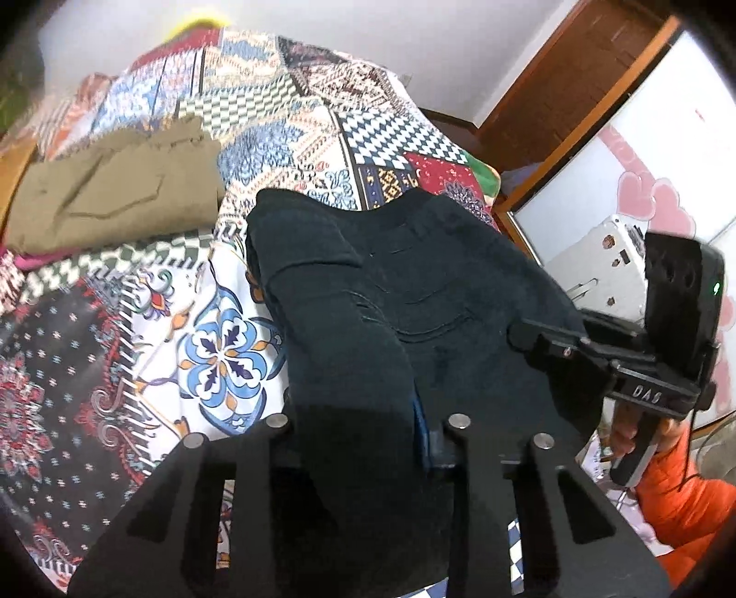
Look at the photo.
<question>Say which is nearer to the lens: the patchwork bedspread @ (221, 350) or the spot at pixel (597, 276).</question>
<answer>the patchwork bedspread @ (221, 350)</answer>
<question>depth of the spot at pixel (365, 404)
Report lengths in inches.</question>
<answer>3.3 inches</answer>
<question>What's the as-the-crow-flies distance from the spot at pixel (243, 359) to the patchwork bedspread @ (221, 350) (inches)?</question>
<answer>0.7 inches</answer>
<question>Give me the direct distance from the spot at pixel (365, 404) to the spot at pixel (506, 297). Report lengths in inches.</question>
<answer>5.5 inches</answer>
